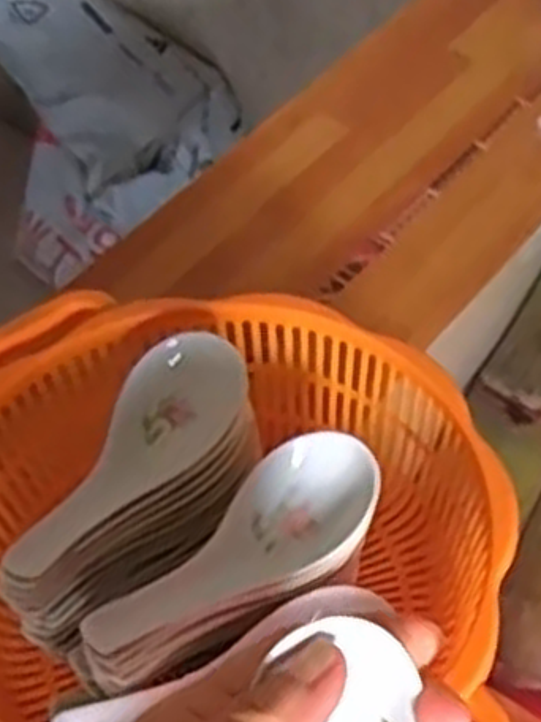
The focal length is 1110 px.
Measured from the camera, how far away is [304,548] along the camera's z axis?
1.366 feet

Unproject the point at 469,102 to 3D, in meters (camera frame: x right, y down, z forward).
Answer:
(0.122, -0.158, 0.676)

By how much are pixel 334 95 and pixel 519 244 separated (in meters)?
0.17

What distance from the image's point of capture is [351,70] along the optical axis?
0.70 meters

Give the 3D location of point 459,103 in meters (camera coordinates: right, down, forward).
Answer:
(0.115, -0.156, 0.674)

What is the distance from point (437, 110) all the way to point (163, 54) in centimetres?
52.7

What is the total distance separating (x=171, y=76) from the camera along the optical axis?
111.5 centimetres

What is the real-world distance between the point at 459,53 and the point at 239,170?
0.17 meters

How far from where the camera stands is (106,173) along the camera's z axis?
1084 mm

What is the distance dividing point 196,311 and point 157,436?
61 mm

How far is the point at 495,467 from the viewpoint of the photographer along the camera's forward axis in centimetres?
41.4

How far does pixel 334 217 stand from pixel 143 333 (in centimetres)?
18.2

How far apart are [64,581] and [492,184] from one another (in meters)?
0.35

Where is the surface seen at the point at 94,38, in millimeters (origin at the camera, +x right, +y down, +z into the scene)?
(-171, -317, 1137)

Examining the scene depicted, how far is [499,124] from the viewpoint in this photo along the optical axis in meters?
0.66

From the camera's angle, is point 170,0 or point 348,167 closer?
point 348,167

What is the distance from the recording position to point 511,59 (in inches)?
27.45

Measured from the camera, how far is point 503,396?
529 millimetres

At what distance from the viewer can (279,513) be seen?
42.8cm
